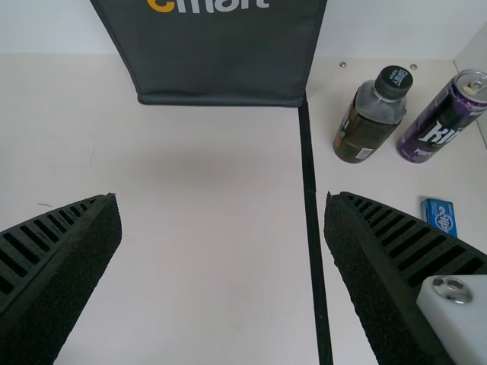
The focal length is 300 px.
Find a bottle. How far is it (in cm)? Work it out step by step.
Position in the image: (376, 112)
Edges: (352, 103), (396, 126)
Size in the image = sqrt((396 - 352)**2 + (126 - 103)**2) = 50 px
Physical size ~ 6.5 cm
Distance = focal length * physical size / size in the image = 300 * 6.5 / 50 = 39.0 cm
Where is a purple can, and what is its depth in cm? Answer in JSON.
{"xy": [459, 104], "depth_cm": 37.4}
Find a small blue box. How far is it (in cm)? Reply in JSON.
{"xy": [437, 212], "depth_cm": 43.9}
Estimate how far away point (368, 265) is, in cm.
7.7
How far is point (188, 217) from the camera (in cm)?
45.5
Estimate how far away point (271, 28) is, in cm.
40.5
